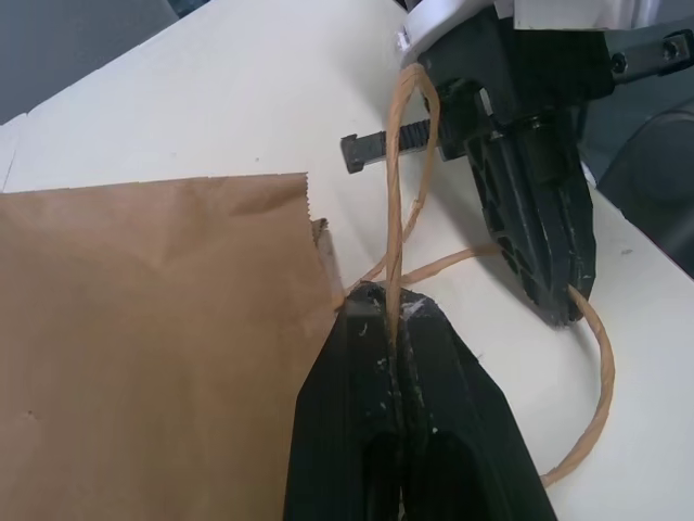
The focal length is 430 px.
Point (554, 331) has a depth from the camera of 15 centimeters.
From where the picture was taken, point (368, 399) is about 6 centimeters away.
Point (446, 390) has a depth from the camera of 6 centimeters.
The distance between the camera and point (554, 340) comes out to 15 centimeters.
The image puts point (389, 340) at a depth of 7 centimeters.
Relative to the camera, point (354, 71) sits at a depth of 29 centimeters.
From point (351, 261) to point (368, 399) it is 14 centimeters.
The straight-line distance between point (554, 331) and point (389, 340) is 11 centimeters.
